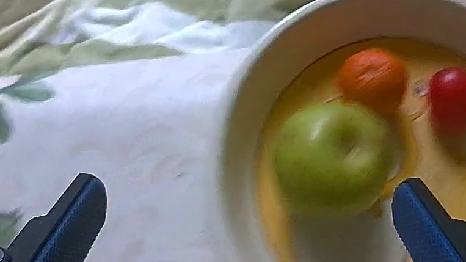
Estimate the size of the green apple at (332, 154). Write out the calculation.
Real span ≈ 4.7 cm
Endpoints: (325, 102), (341, 216)
Span in pixels = √((341 - 325)² + (216 - 102)²) = 115 px
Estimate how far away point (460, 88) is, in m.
0.17
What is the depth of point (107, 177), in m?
0.20
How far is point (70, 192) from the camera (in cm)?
9.4
